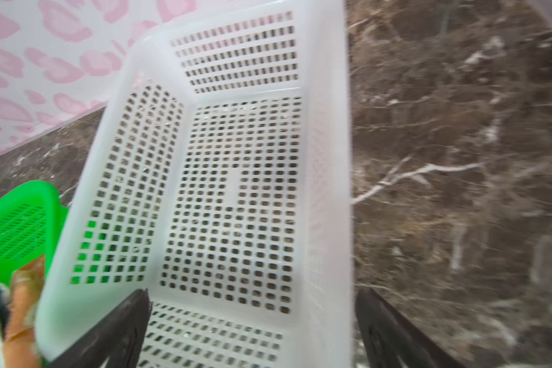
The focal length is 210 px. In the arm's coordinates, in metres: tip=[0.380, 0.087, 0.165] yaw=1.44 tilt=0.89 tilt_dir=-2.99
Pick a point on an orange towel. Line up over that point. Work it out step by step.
Orange towel: pixel (20, 351)
Spot straight below the gripper: (296, 281)
Gap right in the image ≈ -0.246 m
Gap up in the image ≈ -0.055 m
Image right, in the arm's axes = (cos(yaw), sin(yaw)) = (cos(1.44), sin(1.44)) = (0.130, 0.991)
Image up, in the arm's axes = (-sin(yaw), cos(yaw)) = (-0.991, 0.130)
Move = gap right * image right + gap up * image up = -0.246 * (0.130, 0.991) + (-0.055) * (-0.991, 0.130) = (0.023, -0.251) m
New position = tip + move = (0.380, 0.087) + (0.023, -0.251) = (0.403, -0.164) m
Distance to move = sqrt(0.023^2 + (-0.251)^2) = 0.252 m
Lined up already (within 0.02 m)? 0.252 >= 0.02, so no
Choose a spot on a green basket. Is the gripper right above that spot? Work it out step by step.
Green basket: pixel (12, 233)
Spot straight below the gripper: (296, 281)
Gap right in the image ≈ -0.399 m
Gap up in the image ≈ 0.059 m
Image right, in the arm's axes = (cos(yaw), sin(yaw)) = (cos(1.44), sin(1.44)) = (0.130, 0.991)
Image up, in the arm's axes = (-sin(yaw), cos(yaw)) = (-0.991, 0.130)
Move = gap right * image right + gap up * image up = -0.399 * (0.130, 0.991) + 0.059 * (-0.991, 0.130) = (-0.110, -0.388) m
New position = tip + move = (0.380, 0.087) + (-0.110, -0.388) = (0.270, -0.301) m
Distance to move = sqrt((-0.110)^2 + (-0.388)^2) = 0.403 m
Lined up (within 0.02 m)? 0.403 >= 0.02, so no
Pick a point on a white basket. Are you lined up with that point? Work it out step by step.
White basket: pixel (210, 214)
Spot straight below the gripper: (296, 281)
Gap right in the image ≈ -0.110 m
Gap up in the image ≈ 0.076 m
Image right, in the arm's axes = (cos(yaw), sin(yaw)) = (cos(1.44), sin(1.44)) = (0.130, 0.991)
Image up, in the arm's axes = (-sin(yaw), cos(yaw)) = (-0.991, 0.130)
Move = gap right * image right + gap up * image up = -0.110 * (0.130, 0.991) + 0.076 * (-0.991, 0.130) = (-0.090, -0.099) m
New position = tip + move = (0.380, 0.087) + (-0.090, -0.099) = (0.290, -0.012) m
Distance to move = sqrt((-0.090)^2 + (-0.099)^2) = 0.134 m
Lined up (within 0.02 m)? 0.134 >= 0.02, so no
